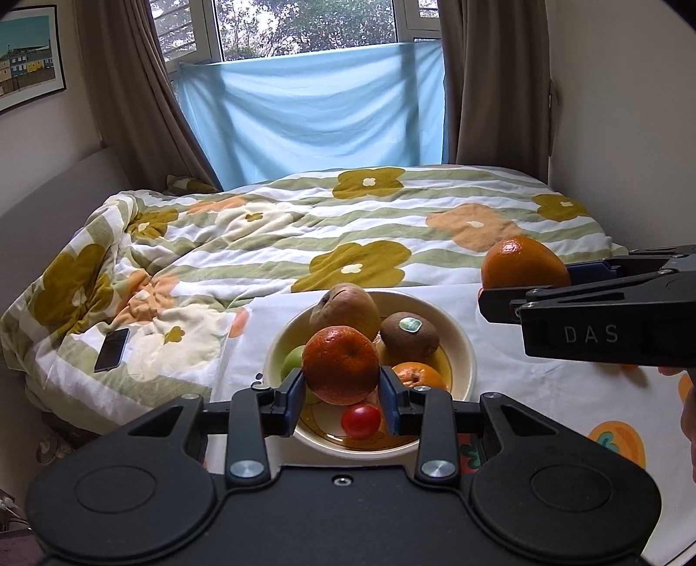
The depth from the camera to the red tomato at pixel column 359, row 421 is 0.250 m.
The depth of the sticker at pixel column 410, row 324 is 0.306 m.
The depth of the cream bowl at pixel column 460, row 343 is 0.298 m.
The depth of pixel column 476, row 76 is 1.061 m.
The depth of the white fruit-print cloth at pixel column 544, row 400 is 0.266 m.
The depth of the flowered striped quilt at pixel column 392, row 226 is 0.889 m.
